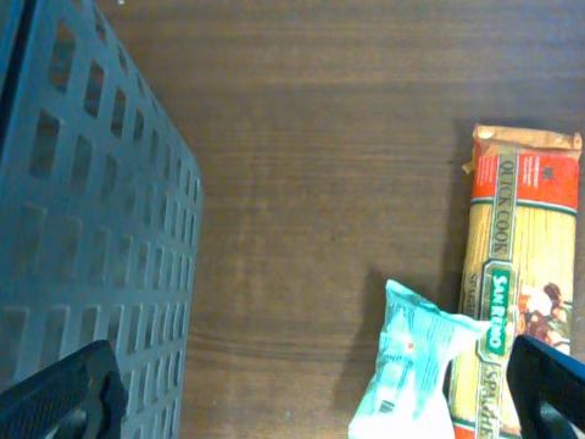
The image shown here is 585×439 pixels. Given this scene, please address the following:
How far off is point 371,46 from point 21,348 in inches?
15.19

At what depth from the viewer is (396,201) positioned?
1.199 ft

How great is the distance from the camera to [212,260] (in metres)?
0.377

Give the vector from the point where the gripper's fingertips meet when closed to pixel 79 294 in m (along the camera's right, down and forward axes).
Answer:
(-0.098, -0.001, 0.083)

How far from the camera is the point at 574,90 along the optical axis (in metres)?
0.364

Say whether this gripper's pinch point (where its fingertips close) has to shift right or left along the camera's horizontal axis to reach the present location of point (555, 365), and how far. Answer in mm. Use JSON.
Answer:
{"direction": "right", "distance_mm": 46}

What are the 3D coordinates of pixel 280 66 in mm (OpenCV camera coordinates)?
(-12, -159, 412)

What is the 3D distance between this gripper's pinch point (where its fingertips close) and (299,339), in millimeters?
266

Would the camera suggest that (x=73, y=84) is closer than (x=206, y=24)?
Yes

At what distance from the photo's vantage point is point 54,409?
7.9 cm

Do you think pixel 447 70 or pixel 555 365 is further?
pixel 447 70

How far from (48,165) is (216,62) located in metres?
0.306

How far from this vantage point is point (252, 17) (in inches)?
16.94

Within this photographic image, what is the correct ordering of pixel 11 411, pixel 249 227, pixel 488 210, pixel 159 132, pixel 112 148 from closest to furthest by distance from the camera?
pixel 11 411
pixel 112 148
pixel 159 132
pixel 488 210
pixel 249 227

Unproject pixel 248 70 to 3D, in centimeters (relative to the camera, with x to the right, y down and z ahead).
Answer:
(-4.6, -15.6, 41.6)

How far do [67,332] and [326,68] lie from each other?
1.101ft

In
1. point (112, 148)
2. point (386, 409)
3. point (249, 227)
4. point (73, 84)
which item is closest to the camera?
point (73, 84)

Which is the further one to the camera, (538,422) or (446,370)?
(446,370)

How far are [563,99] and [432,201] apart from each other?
0.165 meters

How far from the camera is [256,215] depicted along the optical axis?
1.250 ft

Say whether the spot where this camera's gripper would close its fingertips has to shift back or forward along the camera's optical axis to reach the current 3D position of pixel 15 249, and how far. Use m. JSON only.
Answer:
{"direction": "forward", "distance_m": 0.043}

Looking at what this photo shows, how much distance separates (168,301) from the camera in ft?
0.995

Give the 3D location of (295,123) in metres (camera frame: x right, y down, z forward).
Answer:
(0.003, -0.095, 0.396)

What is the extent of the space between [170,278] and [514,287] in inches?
10.57

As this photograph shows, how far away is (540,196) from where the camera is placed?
12.32 inches

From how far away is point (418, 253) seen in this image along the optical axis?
13.89 inches

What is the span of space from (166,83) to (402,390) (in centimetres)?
37.3
